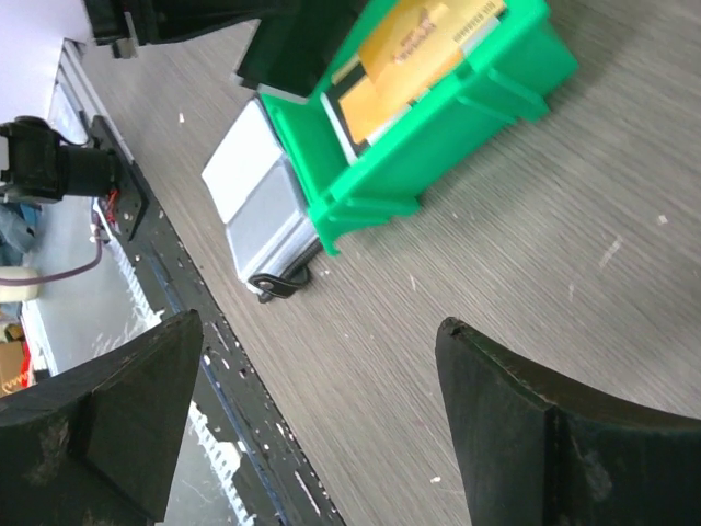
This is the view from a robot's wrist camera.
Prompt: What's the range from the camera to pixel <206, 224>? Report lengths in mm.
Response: roughly 471 mm

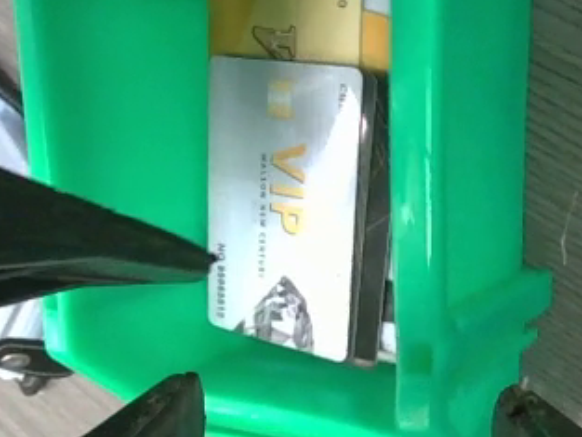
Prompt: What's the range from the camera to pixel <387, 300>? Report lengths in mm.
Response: roughly 231 mm

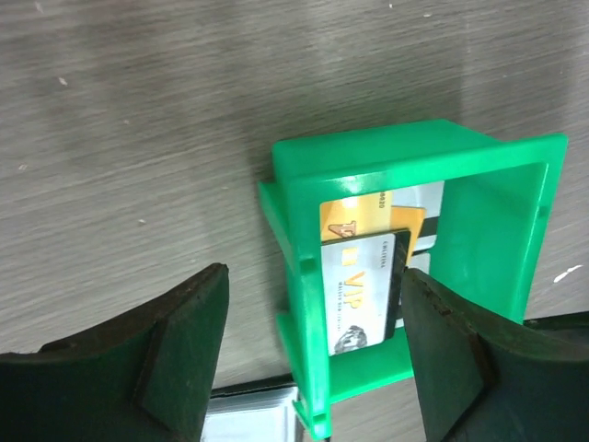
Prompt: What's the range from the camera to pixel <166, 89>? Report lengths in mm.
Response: roughly 183 mm

